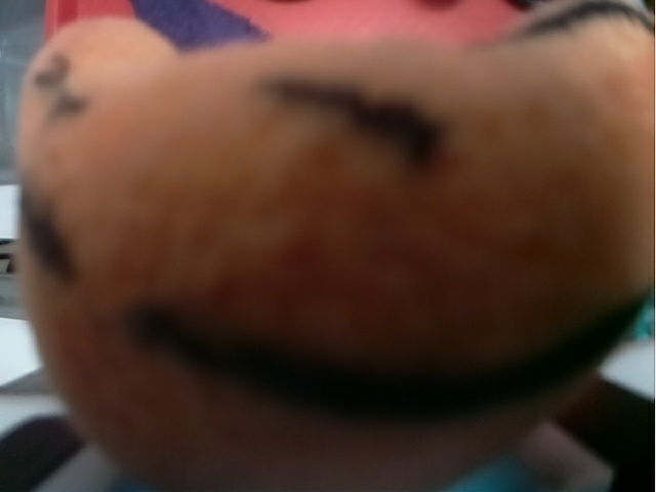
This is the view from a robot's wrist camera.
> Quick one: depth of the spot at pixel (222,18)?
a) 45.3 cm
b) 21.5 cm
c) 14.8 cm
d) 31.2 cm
b
